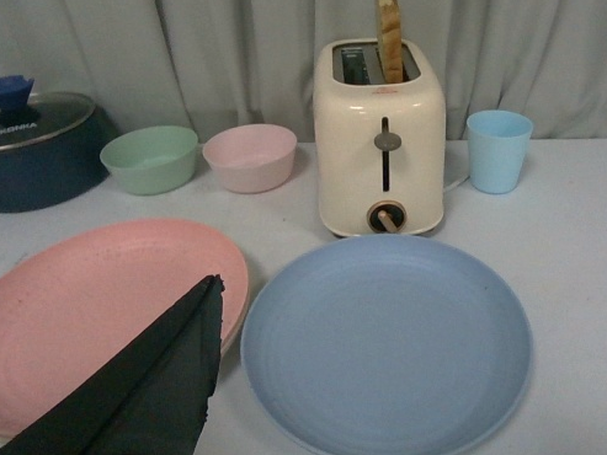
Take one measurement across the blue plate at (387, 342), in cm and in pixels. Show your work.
Physical size ≈ 22.1 cm
Edges: (241, 346), (532, 346)
Size in the image = 532 - 241 = 291 px
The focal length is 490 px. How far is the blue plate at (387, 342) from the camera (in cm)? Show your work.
Depth = focal length · physical size / size in the image = 490 · 22.1 / 291 = 37.2 cm
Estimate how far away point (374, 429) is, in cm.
33.3
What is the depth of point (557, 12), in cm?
59.4
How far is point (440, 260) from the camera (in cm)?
46.3
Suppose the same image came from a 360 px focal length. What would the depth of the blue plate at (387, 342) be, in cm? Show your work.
Depth = focal length · physical size / size in the image = 360 · 22.1 / 291 = 27.3 cm
